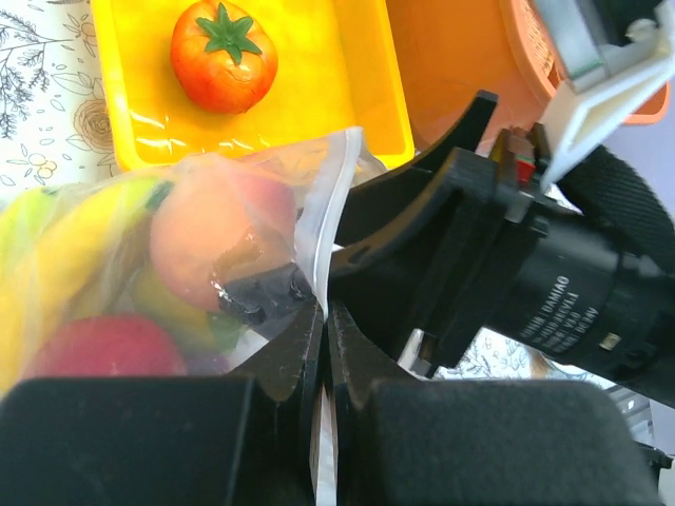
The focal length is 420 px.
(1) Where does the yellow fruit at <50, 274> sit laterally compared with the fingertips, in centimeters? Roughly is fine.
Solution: Left 13cm
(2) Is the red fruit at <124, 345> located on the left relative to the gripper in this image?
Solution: Yes
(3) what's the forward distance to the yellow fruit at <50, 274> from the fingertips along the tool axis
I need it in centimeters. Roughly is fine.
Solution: 4cm
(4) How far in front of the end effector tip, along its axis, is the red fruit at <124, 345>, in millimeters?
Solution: 6mm
